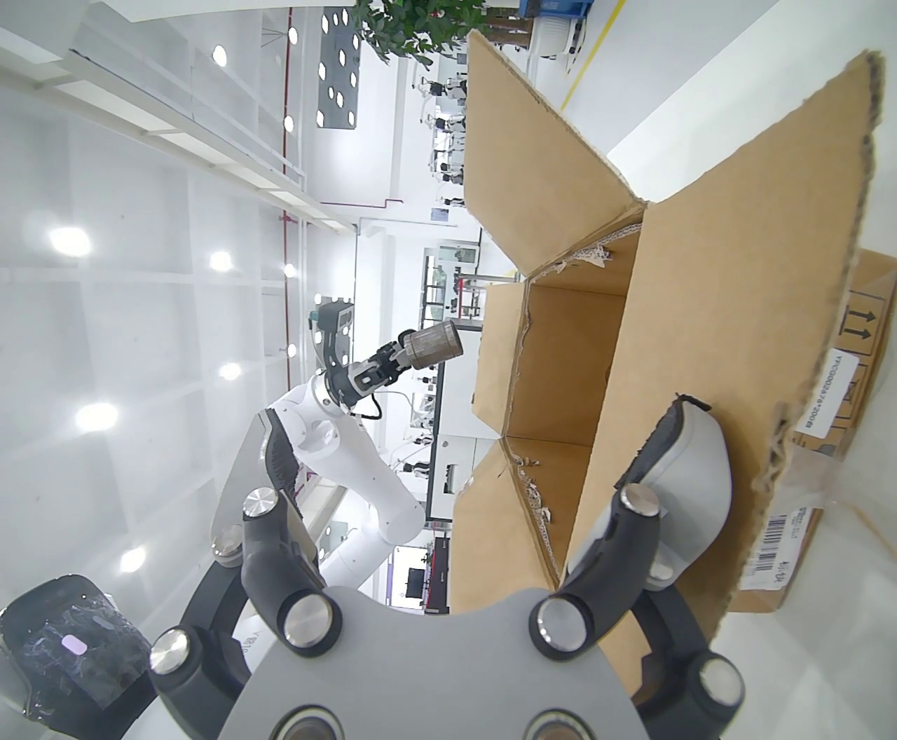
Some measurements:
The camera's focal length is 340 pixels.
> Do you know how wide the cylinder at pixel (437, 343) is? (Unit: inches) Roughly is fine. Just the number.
2
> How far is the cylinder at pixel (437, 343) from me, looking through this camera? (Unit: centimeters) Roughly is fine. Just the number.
47
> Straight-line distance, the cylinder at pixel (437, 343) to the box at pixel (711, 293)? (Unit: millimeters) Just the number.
374
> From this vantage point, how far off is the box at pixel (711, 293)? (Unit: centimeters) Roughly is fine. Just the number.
11
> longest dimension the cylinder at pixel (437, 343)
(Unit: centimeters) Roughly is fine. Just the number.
7
